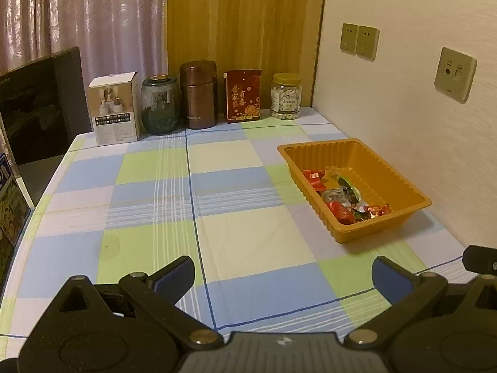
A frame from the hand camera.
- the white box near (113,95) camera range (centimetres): 58.9
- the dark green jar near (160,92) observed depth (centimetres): 66.2
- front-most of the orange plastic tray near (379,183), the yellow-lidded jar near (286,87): orange plastic tray
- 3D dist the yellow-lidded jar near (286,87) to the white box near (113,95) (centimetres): 50.8
